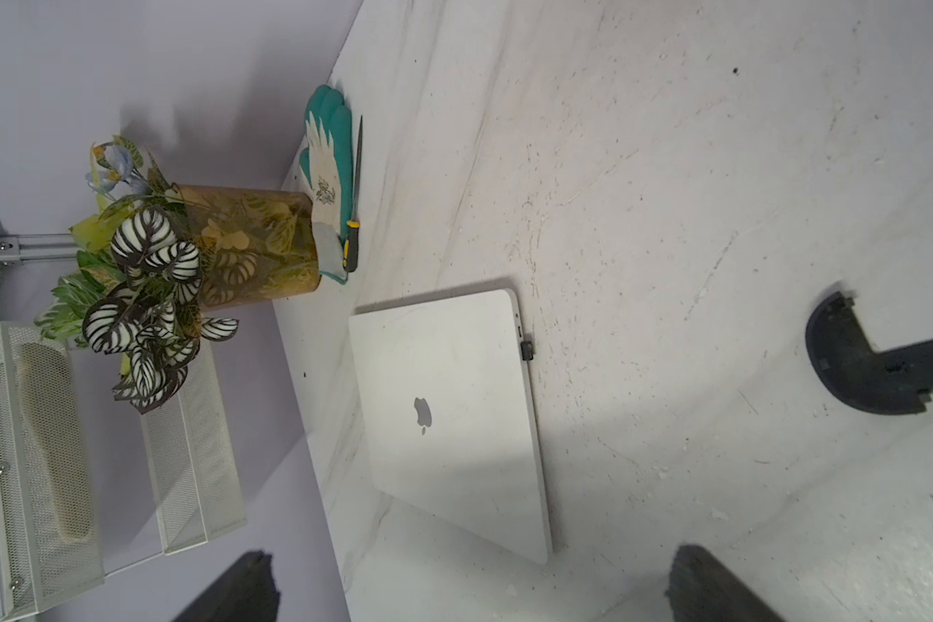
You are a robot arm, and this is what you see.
Where's the thin silver-white laptop at (x=459, y=472) relative to the claw, left or right?
A: left
B: right

A

what depth is the thin silver-white laptop at (x=459, y=472) at
A: 141 millimetres
B: 251 millimetres
C: 449 millimetres

C

Please find the distance between the tiny black wireless mouse receiver at (x=527, y=350) and the gripper's fingertips.
A: 277 millimetres
B: 145 millimetres

A

